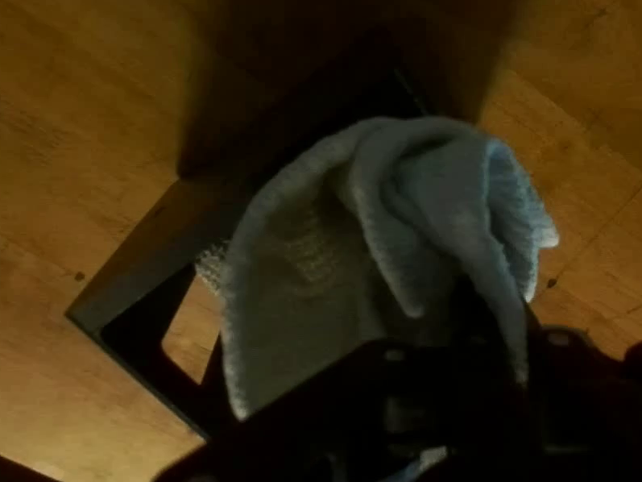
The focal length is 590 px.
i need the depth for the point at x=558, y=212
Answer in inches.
12.4 inches.
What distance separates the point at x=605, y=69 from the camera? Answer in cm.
28.2 centimetres.
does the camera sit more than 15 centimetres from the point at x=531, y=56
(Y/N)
Y.
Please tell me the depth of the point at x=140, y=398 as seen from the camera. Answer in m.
0.381 metres.
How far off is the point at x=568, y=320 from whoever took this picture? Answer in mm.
343 millimetres.
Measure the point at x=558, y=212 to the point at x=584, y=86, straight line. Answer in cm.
6.8 centimetres.
